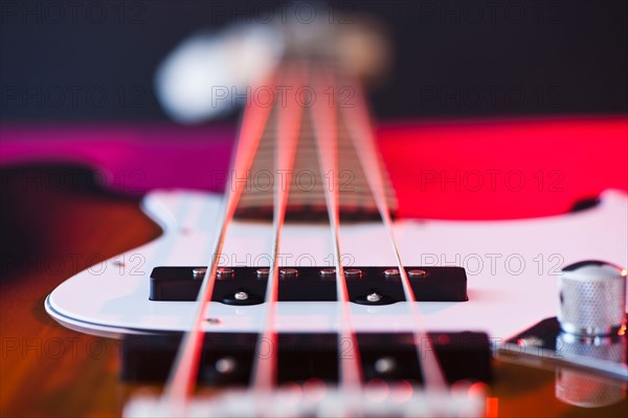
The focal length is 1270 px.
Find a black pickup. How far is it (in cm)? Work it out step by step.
Pixel: (310, 357)
Edge pixels: (121, 357), (489, 354)
Span in the image = √((489 - 121)² + (357 - 354)²) = 368 px
True span ≈ 9.0 cm
Depth = focal length × true span / span in the image = 1270 × 9.0 / 368 = 31.1 cm
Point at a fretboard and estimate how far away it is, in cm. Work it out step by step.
Pixel: (309, 178)
Edge pixels: (250, 172), (390, 187)
Span in the image = √((390 - 250)² + (187 - 172)²) = 141 px
True span ≈ 5.8 cm
Depth = focal length × true span / span in the image = 1270 × 5.8 / 141 = 52.2 cm
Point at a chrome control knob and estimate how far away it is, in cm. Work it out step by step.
Pixel: (592, 299)
Edge pixels: (588, 335), (597, 261)
Span in the image = √((597 - 588)² + (335 - 261)²) = 75 px
True span ≈ 2.0 cm
Depth = focal length × true span / span in the image = 1270 × 2.0 / 75 = 33.9 cm
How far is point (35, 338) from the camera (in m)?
0.35
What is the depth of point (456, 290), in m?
0.37
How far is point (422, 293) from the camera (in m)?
0.37
